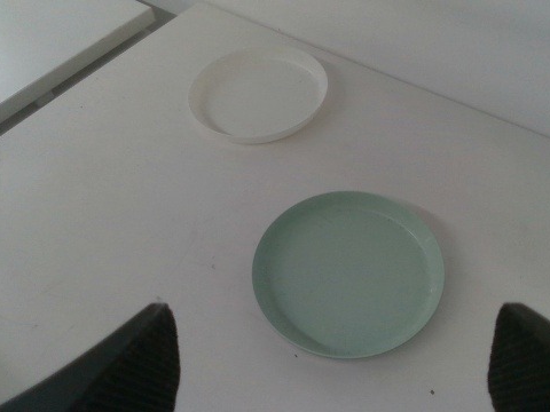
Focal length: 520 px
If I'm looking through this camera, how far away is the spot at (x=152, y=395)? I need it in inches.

Roughly 4.1 inches.

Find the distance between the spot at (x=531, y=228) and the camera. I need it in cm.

Depth: 52.4 centimeters.

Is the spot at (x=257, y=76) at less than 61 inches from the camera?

Yep

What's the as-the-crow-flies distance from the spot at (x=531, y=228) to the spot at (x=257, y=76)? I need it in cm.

About 40.4 centimeters apart.

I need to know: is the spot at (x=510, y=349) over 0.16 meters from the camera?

Nope

